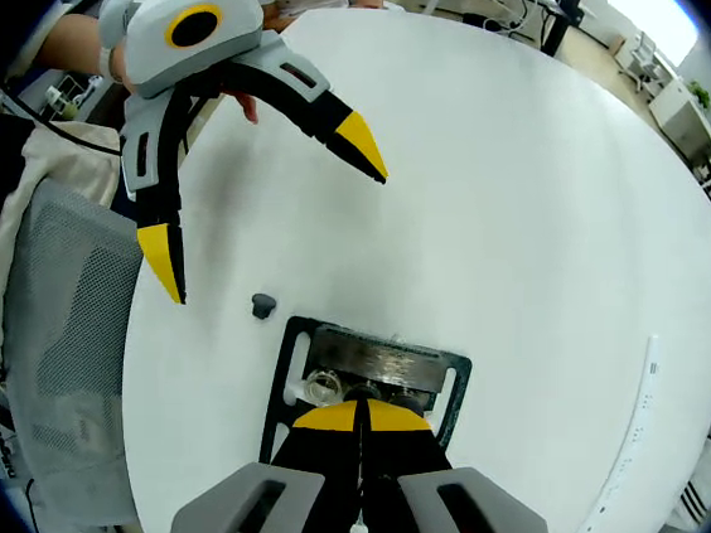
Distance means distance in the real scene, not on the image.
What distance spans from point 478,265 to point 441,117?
15.3cm

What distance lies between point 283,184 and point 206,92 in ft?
0.35

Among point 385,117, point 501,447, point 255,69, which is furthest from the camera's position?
point 385,117

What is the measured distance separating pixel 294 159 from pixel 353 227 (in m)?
0.09

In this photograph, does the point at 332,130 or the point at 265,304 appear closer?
the point at 332,130

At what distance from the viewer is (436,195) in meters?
0.21

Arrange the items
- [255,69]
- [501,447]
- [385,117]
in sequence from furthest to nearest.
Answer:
[385,117], [501,447], [255,69]

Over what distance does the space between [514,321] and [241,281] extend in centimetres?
22.2

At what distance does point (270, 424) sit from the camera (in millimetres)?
172

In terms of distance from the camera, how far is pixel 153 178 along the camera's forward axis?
0.11m

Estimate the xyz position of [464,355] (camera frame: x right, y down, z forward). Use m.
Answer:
(0.081, 0.066, 0.179)

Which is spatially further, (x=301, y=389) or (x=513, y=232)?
(x=513, y=232)

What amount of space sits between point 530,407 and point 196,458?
303 mm

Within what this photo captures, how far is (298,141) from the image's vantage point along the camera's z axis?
0.757 feet

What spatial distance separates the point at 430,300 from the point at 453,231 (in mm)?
59

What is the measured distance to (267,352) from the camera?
0.19 metres

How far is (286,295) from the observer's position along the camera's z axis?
0.20 meters

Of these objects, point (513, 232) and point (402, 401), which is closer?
point (402, 401)

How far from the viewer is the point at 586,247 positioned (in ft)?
0.62

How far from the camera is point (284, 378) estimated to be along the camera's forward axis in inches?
7.10

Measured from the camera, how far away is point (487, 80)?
0.24m

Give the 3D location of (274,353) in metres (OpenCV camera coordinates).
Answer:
(-0.062, 0.066, 0.189)

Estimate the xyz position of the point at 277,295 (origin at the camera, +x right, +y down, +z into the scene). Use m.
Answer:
(-0.060, 0.022, 0.199)
